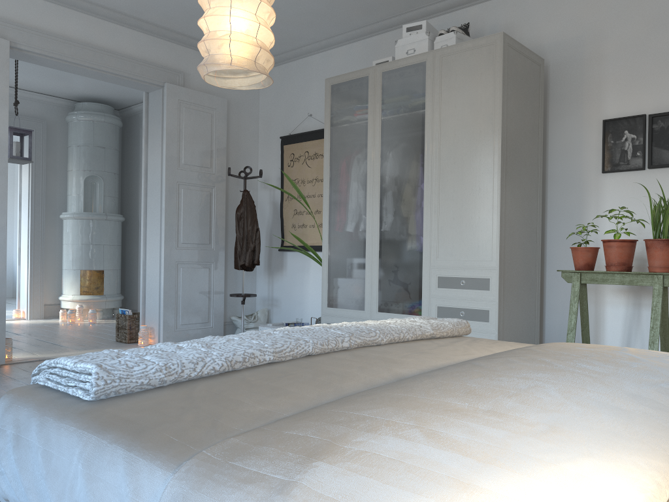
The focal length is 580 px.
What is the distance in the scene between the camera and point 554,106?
3.96 meters

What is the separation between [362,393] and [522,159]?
9.86ft

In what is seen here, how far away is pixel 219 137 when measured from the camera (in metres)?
5.53

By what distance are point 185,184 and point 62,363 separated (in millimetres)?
4199

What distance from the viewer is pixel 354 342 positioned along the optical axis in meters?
1.62

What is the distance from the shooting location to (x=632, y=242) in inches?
125

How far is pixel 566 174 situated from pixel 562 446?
11.5ft

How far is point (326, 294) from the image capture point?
4.35 meters

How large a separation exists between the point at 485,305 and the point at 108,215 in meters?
5.41

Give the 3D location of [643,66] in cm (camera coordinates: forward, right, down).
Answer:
(359, 192, -121)

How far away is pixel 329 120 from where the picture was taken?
171 inches

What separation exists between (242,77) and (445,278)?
1.77 meters

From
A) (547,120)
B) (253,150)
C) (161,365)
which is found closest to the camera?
(161,365)

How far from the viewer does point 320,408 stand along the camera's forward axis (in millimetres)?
959

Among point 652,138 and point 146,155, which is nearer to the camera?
point 652,138

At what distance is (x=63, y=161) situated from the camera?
7.51 metres

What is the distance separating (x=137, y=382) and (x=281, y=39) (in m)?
4.74

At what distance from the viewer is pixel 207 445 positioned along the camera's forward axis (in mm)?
870

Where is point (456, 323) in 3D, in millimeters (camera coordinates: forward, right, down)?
(2106, 445, 226)

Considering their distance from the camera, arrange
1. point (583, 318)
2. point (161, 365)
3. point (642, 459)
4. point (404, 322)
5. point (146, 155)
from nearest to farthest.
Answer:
1. point (642, 459)
2. point (161, 365)
3. point (404, 322)
4. point (583, 318)
5. point (146, 155)

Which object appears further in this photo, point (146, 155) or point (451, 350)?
point (146, 155)

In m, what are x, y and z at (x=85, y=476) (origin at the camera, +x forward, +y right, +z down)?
(0.91, -0.39, 0.34)

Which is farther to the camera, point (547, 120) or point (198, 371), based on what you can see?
point (547, 120)
